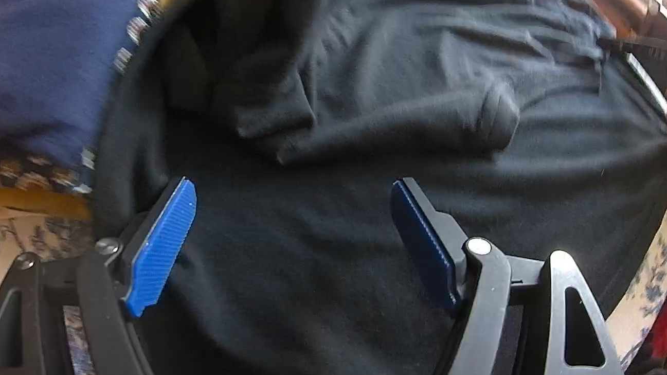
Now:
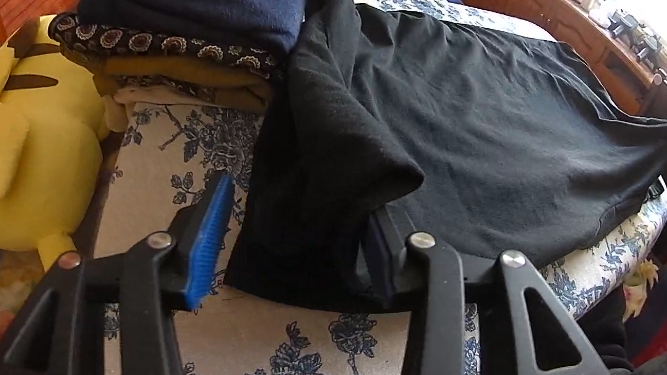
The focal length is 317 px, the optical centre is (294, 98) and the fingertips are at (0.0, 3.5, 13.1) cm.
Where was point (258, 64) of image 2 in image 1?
[46, 183]
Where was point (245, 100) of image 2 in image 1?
[77, 210]
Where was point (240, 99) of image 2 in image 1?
[71, 210]
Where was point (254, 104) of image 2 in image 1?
[87, 214]
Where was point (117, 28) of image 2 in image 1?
out of view
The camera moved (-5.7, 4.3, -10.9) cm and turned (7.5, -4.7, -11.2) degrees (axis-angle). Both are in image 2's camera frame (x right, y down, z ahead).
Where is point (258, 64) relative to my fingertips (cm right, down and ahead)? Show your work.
In image 1: (46, 183)
Lens distortion: too large to triangulate
Estimated depth ≈ 18.9 cm
Right of the camera = (x − centre x) × depth / focal length = (258 − 294) × 18.9 / 317 = -2.1 cm
Down from the camera = (y − centre y) × depth / focal length = (64 − 98) × 18.9 / 317 = -2.0 cm
From the fingertips = (right, down, depth) − fingertips = (-2.1, -2.0, 18.9) − (0.0, 3.5, 13.1) = (-2.1, -5.5, 5.8) cm
Would the fingertips close on that exact spot? no
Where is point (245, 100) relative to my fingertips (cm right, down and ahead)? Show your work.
In image 1: (77, 210)
Lens distortion: too large to triangulate
Estimated depth ≈ 21.7 cm
Right of the camera = (x − centre x) × depth / focal length = (245 − 294) × 21.7 / 317 = -3.4 cm
Down from the camera = (y − centre y) × depth / focal length = (100 − 98) × 21.7 / 317 = 0.1 cm
From the fingertips = (right, down, depth) − fingertips = (-3.4, 0.1, 21.7) − (0.0, 3.5, 13.1) = (-3.4, -3.4, 8.6) cm
Would the fingertips close on that exact spot? no
